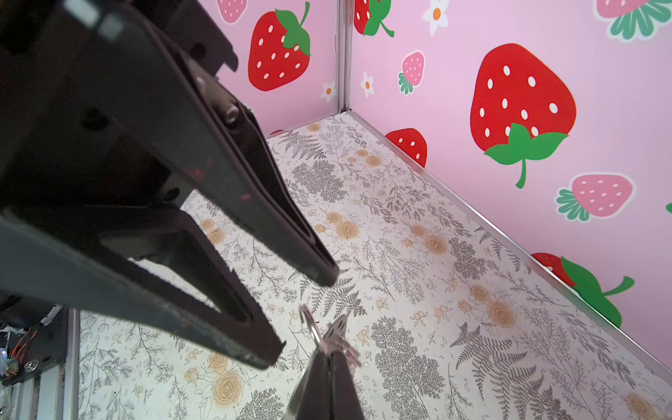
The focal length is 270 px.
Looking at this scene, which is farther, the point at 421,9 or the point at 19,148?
the point at 421,9

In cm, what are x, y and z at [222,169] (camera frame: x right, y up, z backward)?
(-2.9, 1.0, -7.0)

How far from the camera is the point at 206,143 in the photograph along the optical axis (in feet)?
0.222

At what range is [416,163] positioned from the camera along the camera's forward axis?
2.347 ft

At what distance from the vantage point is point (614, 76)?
0.355 metres

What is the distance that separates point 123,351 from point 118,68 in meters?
0.494

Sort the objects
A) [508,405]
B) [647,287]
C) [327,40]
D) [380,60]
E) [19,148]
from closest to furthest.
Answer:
1. [19,148]
2. [508,405]
3. [647,287]
4. [380,60]
5. [327,40]

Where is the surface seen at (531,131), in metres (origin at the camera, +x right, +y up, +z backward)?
(0.323, 0.121, -0.460)

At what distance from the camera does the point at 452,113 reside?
577 mm

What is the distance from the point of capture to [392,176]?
65.4 centimetres

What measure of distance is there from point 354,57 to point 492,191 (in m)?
0.501

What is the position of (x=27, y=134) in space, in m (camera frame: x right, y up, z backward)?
(-0.071, 0.016, -0.061)

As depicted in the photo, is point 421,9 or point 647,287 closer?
point 647,287

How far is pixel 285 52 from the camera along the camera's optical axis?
0.714 metres

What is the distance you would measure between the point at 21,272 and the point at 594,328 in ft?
2.030

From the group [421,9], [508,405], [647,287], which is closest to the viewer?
[508,405]

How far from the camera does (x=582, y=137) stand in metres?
0.405

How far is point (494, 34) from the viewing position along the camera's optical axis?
457 mm

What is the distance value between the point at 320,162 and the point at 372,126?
0.759 ft

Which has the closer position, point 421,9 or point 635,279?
point 635,279

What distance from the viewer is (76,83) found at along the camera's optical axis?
0.060m

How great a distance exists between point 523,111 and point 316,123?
51.1 centimetres

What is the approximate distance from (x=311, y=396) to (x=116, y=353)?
48.6 cm
